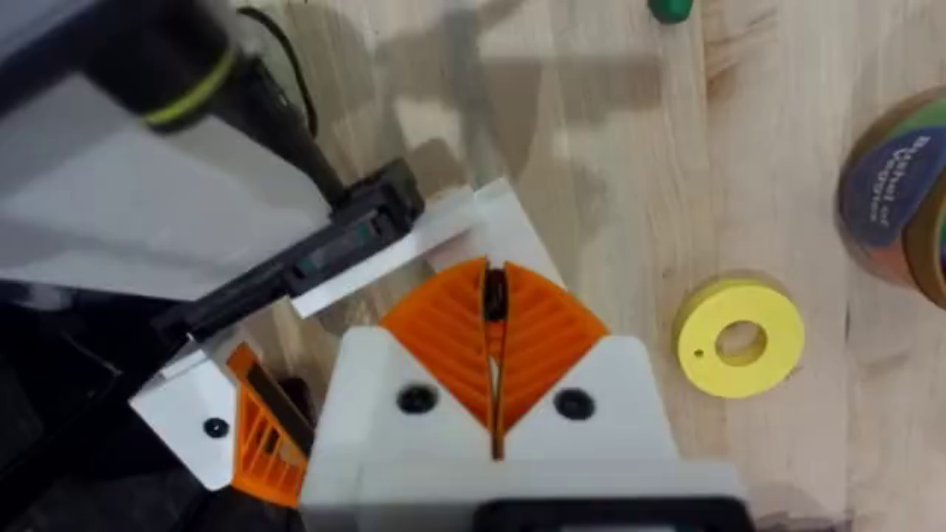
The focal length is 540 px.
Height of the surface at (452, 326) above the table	262 mm
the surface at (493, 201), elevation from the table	178 mm
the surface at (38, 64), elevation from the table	300 mm
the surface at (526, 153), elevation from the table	0 mm
